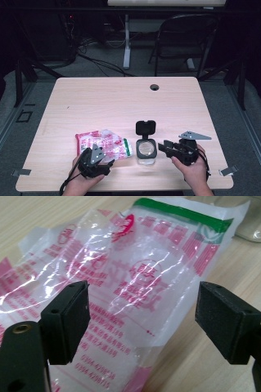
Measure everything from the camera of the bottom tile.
i need the depth for the spot at pixel column 87, row 248
No need to be exact. Say it as you would aloud.
=> Fourteen centimetres
Please tell me whether the plastic bag located at column 131, row 282 or the spot at pixel column 11, row 230 is farther from the camera.
=> The spot at pixel column 11, row 230
the spot at pixel column 234, row 348 further from lens than the spot at pixel column 33, row 258
(yes/no)
=> No
Compute the depth of the spot at pixel column 256, row 204 in camera coordinates. No need to be exact. Say it as you would aloud.
=> Eighteen centimetres
Report the point-to-point distance between the plastic bag located at column 131, row 282 and the spot at pixel column 11, row 230. No need to be exact. Say it as you would aloud.
=> Nineteen centimetres
Please determine whether the spot at pixel column 153, row 237 is closer to the camera than the spot at pixel column 43, row 331. (yes/no)
=> No
